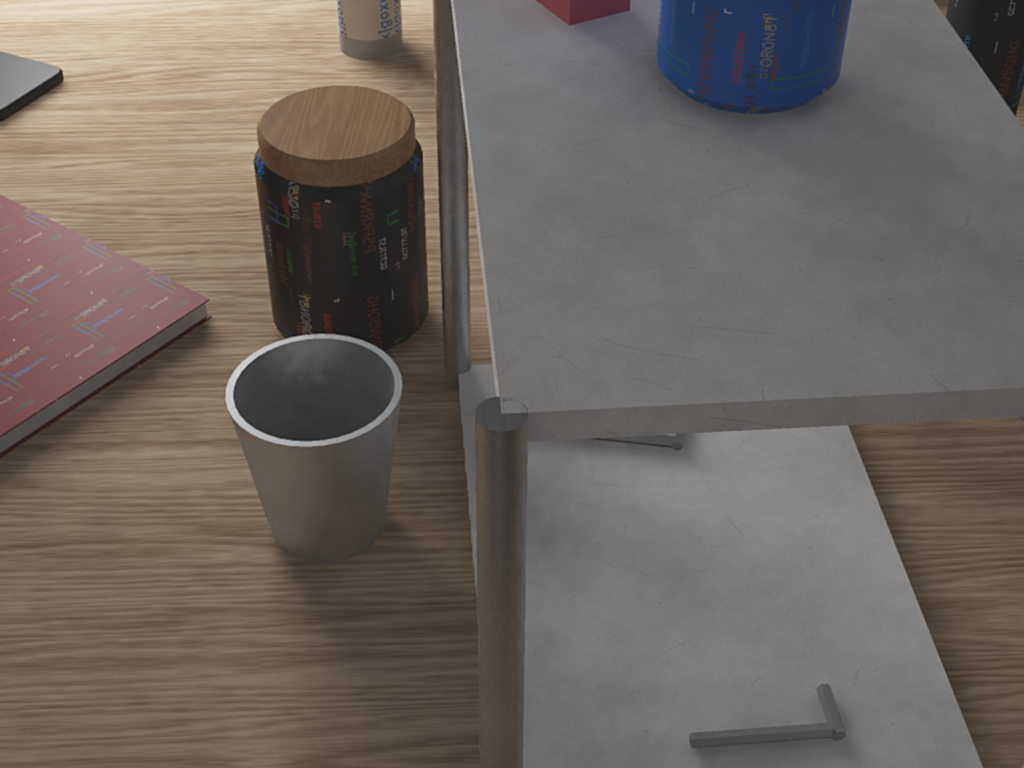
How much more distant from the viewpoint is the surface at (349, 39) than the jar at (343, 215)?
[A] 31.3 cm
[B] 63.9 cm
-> [A] 31.3 cm
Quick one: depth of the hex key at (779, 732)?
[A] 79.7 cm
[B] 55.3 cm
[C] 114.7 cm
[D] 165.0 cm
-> [B] 55.3 cm
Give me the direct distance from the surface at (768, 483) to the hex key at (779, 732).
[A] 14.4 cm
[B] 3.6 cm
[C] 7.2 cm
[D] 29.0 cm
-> [A] 14.4 cm
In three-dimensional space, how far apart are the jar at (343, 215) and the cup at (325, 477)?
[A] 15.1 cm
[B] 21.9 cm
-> [A] 15.1 cm
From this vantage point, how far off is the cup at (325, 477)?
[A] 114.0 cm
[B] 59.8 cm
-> [B] 59.8 cm
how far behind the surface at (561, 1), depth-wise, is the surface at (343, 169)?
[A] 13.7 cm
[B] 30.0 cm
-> [A] 13.7 cm
